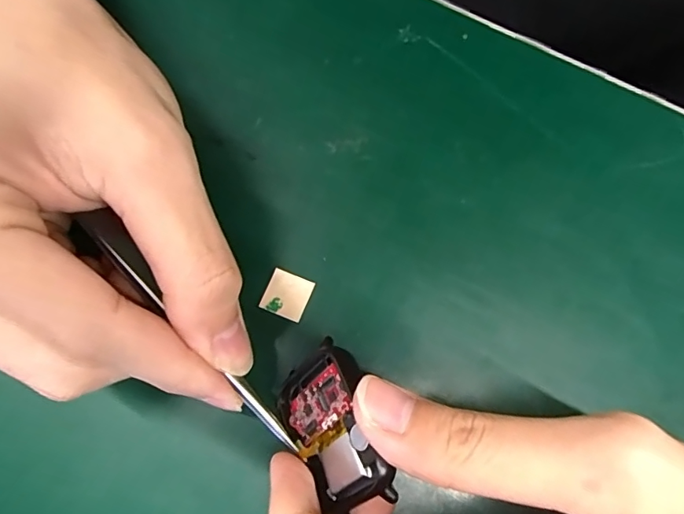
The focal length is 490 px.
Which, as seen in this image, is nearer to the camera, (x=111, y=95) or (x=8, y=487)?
(x=111, y=95)

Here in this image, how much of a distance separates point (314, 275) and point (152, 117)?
0.073 meters

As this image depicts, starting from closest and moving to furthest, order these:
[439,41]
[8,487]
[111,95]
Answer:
[111,95], [8,487], [439,41]

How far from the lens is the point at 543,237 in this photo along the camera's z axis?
177mm

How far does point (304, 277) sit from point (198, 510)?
8.5 cm

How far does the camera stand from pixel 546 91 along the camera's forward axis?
19.6 cm

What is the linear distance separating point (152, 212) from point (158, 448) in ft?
0.272

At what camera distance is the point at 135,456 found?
0.532 ft

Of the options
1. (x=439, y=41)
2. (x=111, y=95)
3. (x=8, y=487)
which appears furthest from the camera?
(x=439, y=41)

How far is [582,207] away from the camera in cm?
17.9

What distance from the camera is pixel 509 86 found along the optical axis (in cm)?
19.7

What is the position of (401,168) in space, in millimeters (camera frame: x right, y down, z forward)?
(22, -33, 187)

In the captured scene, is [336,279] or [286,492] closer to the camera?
[286,492]

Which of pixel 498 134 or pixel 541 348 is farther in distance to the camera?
pixel 498 134

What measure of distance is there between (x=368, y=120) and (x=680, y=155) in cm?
11.6

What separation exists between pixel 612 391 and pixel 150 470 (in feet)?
0.514

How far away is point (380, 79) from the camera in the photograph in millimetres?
198

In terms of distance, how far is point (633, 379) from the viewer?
0.161 m

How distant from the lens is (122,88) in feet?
0.438

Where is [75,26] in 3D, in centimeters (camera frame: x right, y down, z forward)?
(-7.0, -6.0, 13.7)

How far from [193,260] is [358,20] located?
12.8 centimetres

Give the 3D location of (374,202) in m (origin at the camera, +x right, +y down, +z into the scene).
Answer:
(0.012, -0.019, 0.183)

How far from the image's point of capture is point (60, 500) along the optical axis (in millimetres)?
159
